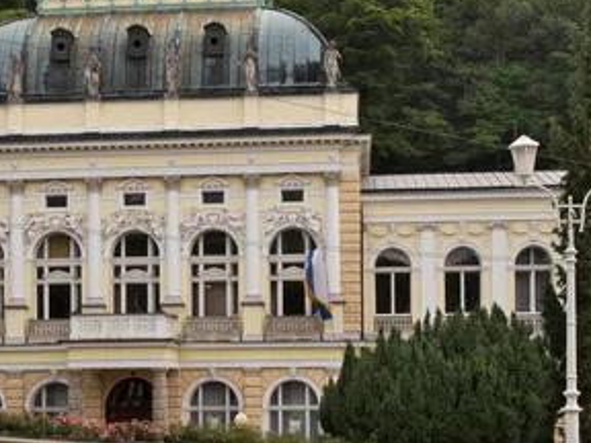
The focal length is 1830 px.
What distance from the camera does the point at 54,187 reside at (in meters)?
63.9

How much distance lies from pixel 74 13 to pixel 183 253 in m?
10.4

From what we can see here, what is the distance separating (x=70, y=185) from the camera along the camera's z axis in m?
63.9

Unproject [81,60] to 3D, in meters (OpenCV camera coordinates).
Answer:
(-7.68, -5.78, 65.22)

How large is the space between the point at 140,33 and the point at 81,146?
5.01 m

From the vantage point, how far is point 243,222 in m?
63.3

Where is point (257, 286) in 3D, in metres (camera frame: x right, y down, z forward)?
(-1.30, 2.22, 62.92)

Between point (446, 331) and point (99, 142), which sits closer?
point (446, 331)

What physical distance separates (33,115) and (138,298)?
7426 millimetres

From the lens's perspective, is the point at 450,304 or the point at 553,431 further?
the point at 450,304

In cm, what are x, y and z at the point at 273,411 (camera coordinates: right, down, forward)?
(-73, 641, 6207)

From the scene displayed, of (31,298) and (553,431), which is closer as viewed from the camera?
(553,431)

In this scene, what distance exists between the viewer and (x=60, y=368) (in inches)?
2457

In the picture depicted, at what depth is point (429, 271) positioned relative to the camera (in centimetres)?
6482

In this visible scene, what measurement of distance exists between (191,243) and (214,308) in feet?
8.08

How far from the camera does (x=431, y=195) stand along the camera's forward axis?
64775mm

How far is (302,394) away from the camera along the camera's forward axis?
2451 inches

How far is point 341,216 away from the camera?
207 feet

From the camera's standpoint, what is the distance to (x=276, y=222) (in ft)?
207

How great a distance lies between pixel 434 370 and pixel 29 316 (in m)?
22.2

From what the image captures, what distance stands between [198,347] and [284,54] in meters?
10.9
